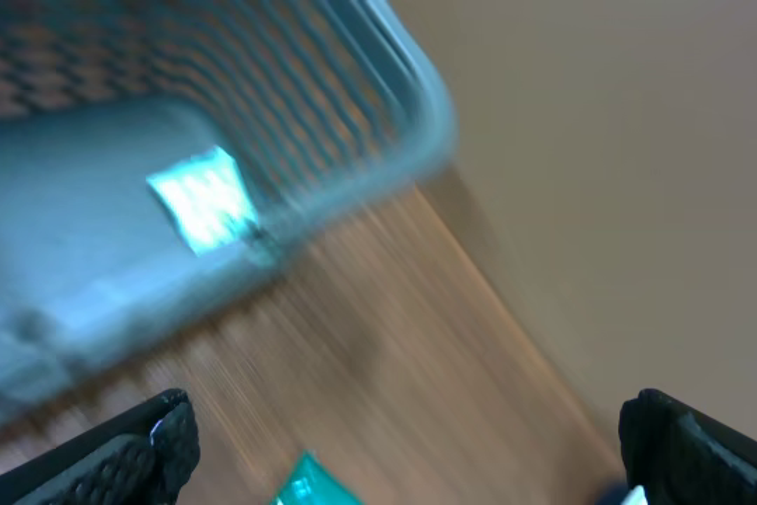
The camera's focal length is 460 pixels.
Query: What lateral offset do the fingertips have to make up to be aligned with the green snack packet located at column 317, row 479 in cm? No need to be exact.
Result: left by 9 centimetres
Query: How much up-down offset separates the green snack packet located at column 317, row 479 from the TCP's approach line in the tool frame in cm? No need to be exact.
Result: down by 30 centimetres
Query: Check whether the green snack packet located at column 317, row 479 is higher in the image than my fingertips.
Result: no
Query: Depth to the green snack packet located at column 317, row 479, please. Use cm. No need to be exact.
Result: 42 centimetres
